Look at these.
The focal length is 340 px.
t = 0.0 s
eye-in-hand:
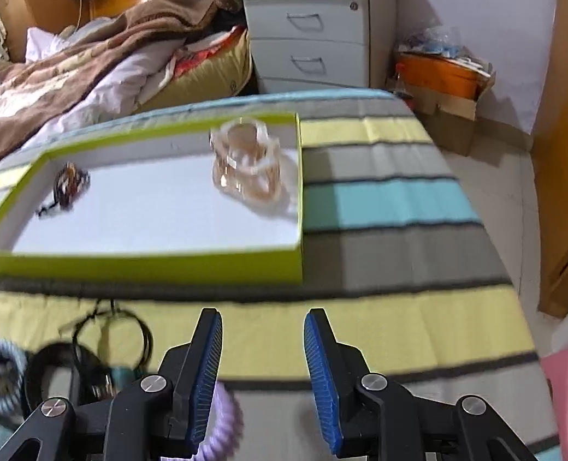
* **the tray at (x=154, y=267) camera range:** 184 mm
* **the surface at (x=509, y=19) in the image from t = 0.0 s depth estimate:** 835 mm
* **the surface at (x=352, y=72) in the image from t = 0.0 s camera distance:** 881 mm
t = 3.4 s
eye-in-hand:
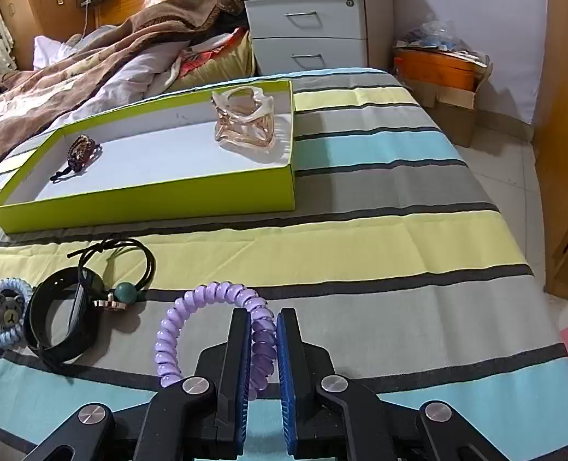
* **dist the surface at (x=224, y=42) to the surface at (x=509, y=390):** 1147 mm
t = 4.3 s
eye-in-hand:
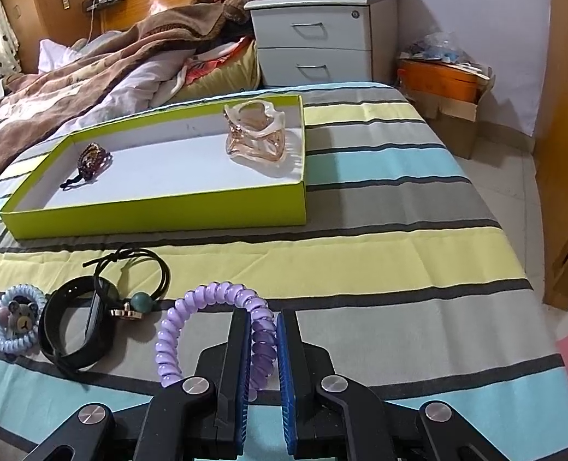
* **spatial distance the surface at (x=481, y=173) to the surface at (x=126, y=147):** 1135 mm
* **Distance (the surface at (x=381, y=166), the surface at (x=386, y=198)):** 41 mm
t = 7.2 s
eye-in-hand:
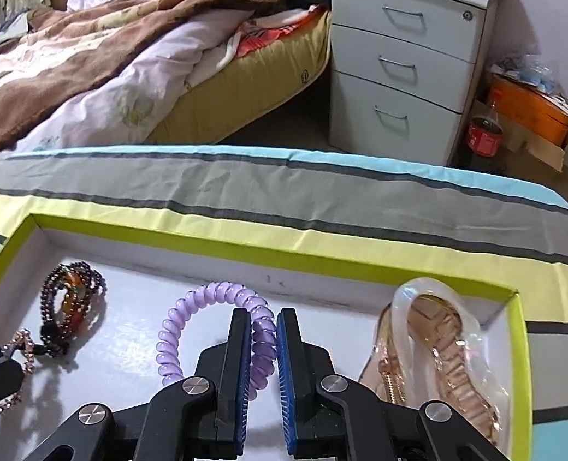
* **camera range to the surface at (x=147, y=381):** 135 mm
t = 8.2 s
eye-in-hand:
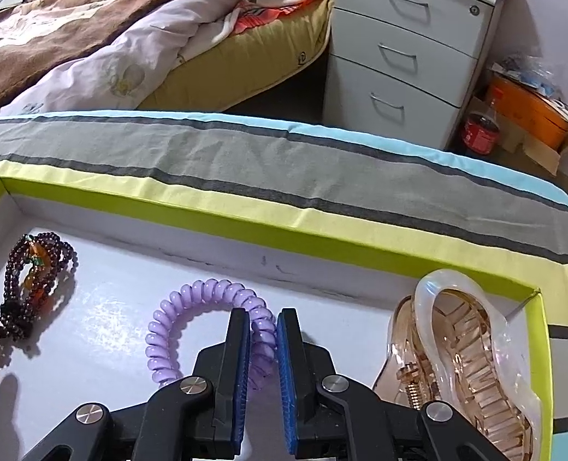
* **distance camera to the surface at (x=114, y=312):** 128 mm
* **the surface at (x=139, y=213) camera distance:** 132 mm
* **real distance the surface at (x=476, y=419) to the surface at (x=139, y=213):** 148 mm
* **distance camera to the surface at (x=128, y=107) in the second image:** 312 mm
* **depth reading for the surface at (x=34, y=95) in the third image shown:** 1159 mm
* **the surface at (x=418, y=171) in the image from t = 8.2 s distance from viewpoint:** 195 mm
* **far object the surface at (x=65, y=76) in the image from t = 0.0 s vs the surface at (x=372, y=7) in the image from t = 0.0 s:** the surface at (x=65, y=76) in the image from t = 0.0 s
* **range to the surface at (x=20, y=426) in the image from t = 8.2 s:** 90 mm
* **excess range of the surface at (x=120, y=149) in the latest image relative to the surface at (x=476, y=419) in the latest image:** 115 mm
